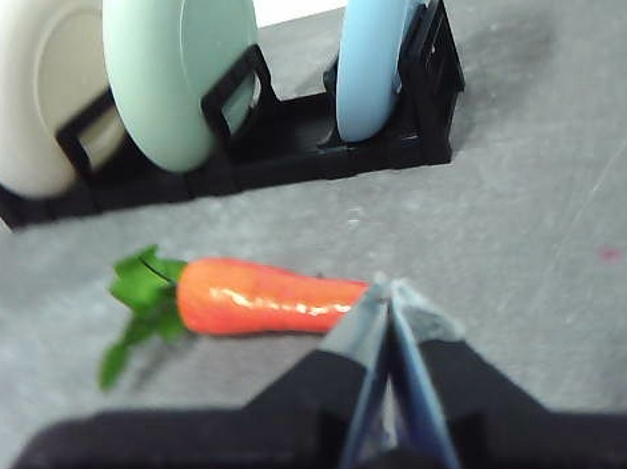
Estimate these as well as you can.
Looking at the image, the carrot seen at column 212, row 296 is positioned relative to the green plate seen at column 180, row 16 in this vertical direction: down.
The sideways direction that takes the gripper away from the carrot is right.
From the green plate seen at column 180, row 16, the jaws are off to the right as seen in the photo.
